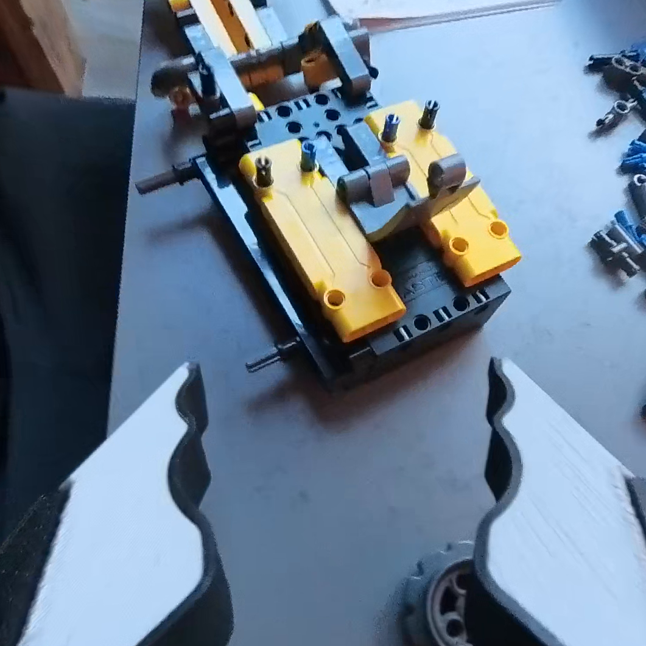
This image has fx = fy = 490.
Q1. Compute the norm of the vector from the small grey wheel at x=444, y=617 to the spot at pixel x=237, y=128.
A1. roughly 17.8 centimetres

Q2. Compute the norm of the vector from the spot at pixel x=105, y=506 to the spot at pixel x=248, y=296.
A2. roughly 11.8 centimetres

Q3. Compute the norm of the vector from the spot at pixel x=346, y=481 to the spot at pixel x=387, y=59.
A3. roughly 20.1 centimetres

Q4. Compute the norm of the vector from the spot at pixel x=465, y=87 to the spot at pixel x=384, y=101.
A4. roughly 4.2 centimetres

